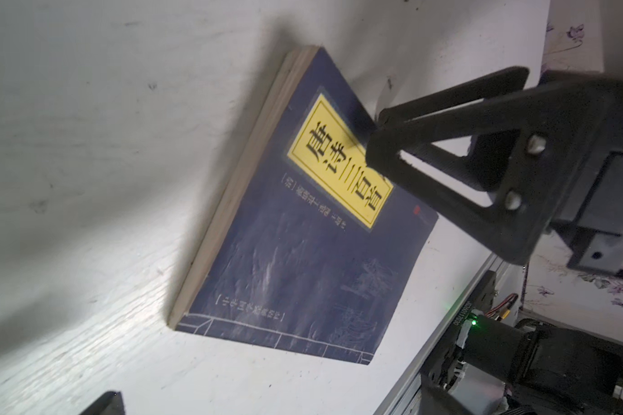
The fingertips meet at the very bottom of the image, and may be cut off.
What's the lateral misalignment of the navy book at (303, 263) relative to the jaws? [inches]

0.7 inches to the right

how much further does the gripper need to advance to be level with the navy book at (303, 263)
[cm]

approximately 8.1 centimeters

